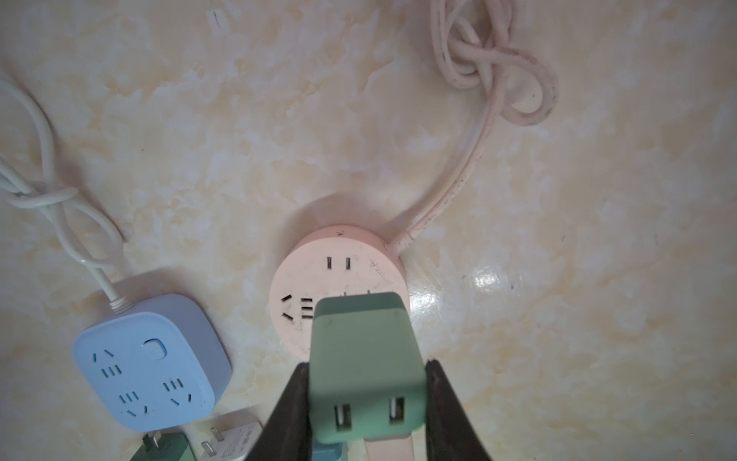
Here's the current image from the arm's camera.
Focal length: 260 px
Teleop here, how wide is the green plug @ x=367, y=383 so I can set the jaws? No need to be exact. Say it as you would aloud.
four centimetres

